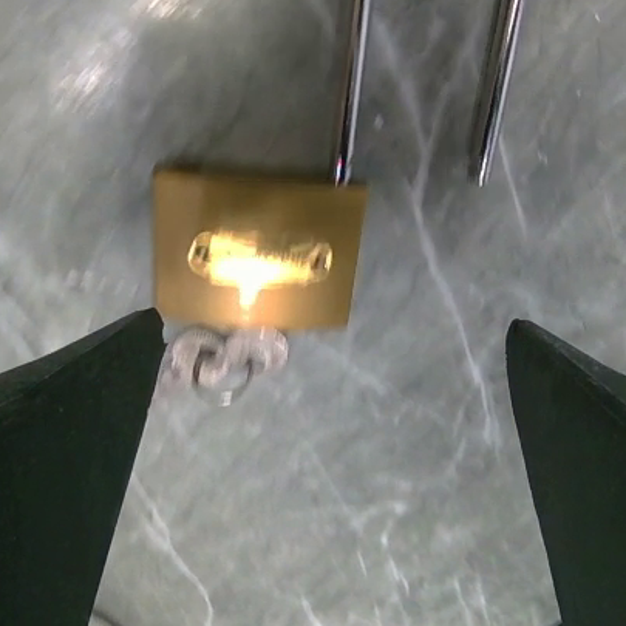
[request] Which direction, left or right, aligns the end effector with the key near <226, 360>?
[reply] Left
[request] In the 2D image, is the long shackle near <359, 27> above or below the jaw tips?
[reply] Above
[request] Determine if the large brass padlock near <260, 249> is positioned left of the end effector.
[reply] Yes
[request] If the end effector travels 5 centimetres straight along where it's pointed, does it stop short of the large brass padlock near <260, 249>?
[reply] No
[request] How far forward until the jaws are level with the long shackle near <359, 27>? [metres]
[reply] About 0.065 metres
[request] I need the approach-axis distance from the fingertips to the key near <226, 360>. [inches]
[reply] About 0.7 inches
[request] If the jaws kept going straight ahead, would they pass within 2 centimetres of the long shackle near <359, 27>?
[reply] No
